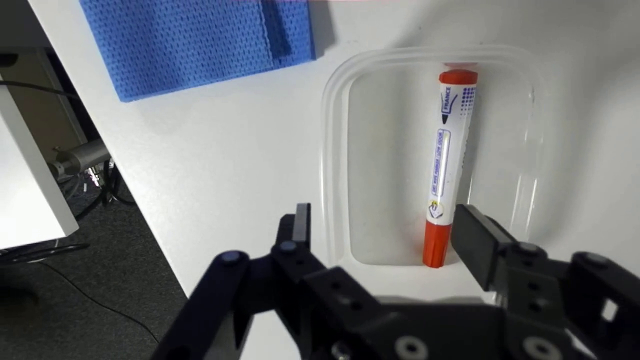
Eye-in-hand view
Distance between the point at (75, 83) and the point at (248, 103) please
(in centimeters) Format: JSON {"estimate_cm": 11.6}
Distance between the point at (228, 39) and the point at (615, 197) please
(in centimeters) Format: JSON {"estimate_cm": 28.1}
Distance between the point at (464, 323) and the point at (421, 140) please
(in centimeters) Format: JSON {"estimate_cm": 17.0}
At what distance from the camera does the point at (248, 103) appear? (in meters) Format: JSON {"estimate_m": 0.244}
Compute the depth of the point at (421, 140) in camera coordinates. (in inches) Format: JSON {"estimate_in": 9.8}
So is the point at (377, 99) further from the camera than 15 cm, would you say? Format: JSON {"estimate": true}
